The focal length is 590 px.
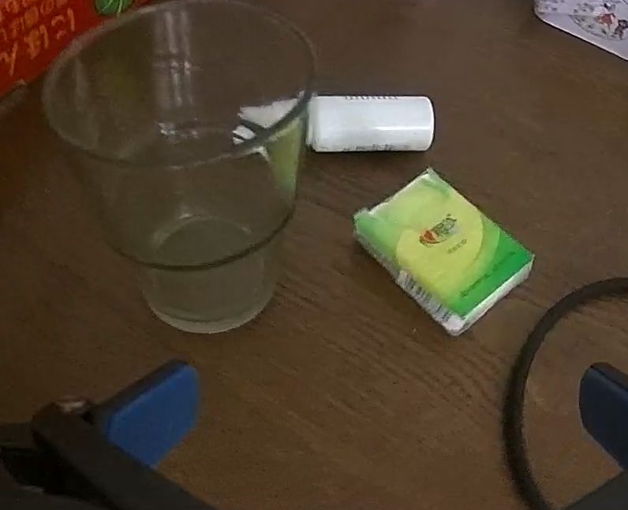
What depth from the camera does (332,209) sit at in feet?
0.899

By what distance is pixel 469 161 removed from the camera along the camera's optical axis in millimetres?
299

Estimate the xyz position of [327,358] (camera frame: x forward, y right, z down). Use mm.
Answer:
(228, 5, 40)

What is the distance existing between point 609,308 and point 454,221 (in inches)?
3.32

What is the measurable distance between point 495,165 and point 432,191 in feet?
0.204

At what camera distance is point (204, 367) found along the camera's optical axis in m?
0.223

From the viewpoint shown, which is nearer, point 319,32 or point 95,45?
point 95,45

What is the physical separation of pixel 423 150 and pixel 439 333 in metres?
0.109

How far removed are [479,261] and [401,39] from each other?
198 millimetres

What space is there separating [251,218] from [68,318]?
11.1 centimetres

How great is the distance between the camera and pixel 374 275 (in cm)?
25.2

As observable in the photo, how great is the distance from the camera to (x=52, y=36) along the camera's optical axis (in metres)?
0.320

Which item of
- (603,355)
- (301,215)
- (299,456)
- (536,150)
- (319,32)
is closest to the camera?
(299,456)

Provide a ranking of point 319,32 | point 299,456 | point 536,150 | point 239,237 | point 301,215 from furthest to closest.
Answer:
point 319,32, point 536,150, point 301,215, point 299,456, point 239,237

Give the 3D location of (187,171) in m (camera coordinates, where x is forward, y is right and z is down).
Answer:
(0.144, -0.032, -0.021)

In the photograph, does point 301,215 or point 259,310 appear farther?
point 301,215

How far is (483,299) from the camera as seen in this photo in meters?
0.225

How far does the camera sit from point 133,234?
17.1 cm

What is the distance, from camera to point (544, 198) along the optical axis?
28.4 centimetres

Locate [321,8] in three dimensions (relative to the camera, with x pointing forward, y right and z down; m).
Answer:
(0.389, 0.002, -0.173)

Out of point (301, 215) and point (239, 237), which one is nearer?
point (239, 237)

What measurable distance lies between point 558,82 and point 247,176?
0.277 metres

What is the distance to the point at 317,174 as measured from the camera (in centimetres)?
28.7
